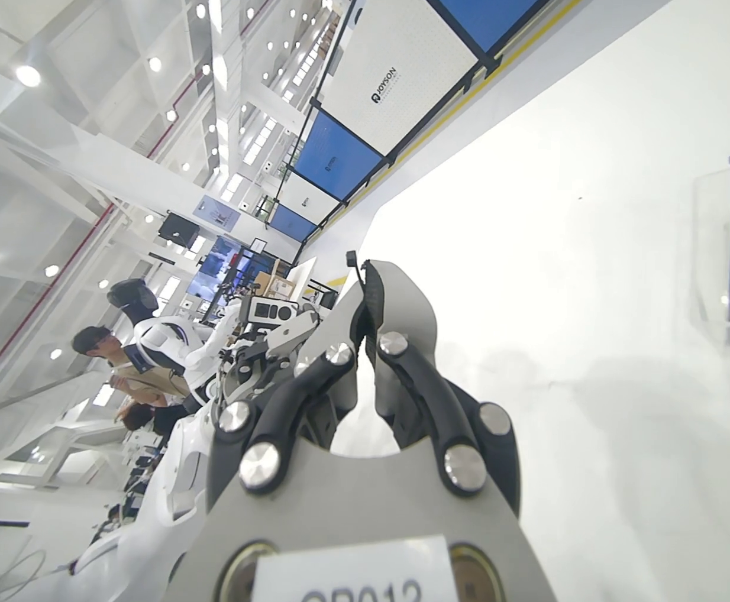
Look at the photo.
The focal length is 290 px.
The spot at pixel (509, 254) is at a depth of 29 cm.
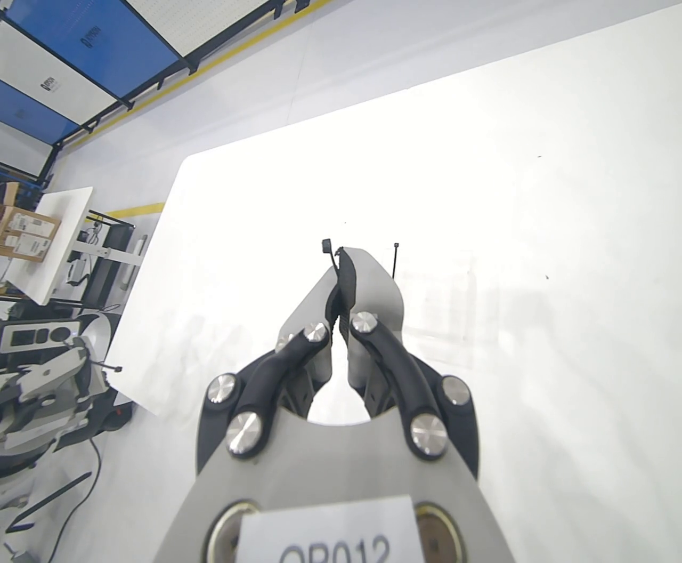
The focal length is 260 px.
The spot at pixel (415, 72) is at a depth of 119 cm.
